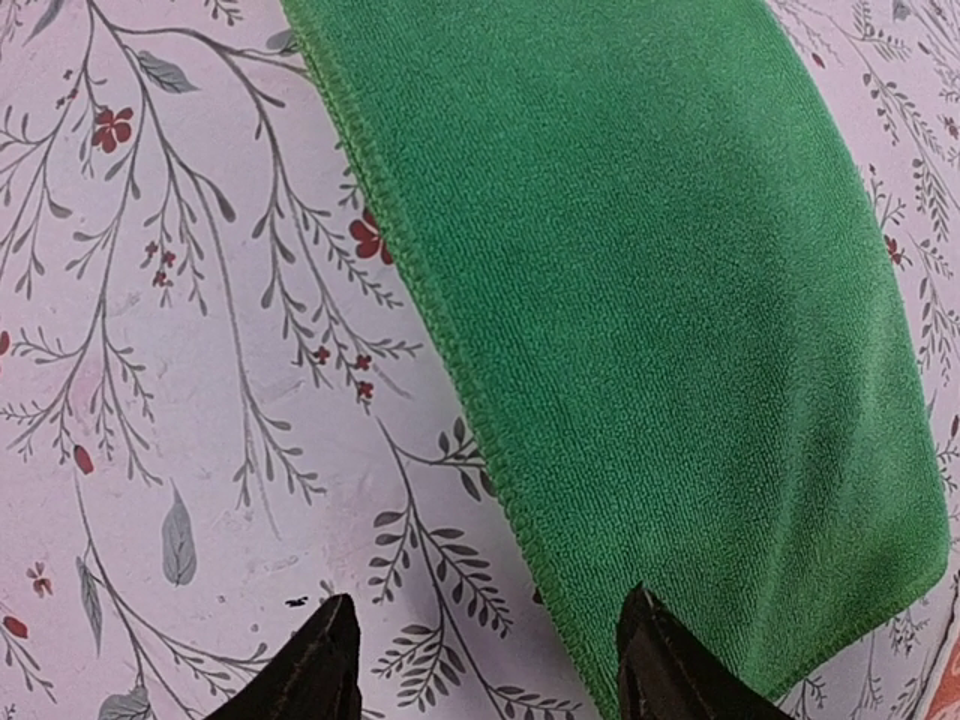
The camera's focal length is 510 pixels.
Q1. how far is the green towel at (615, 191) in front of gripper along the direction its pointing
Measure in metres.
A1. Estimated 0.066 metres.

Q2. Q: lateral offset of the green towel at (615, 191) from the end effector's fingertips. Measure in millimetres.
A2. I'd say 33 millimetres right.

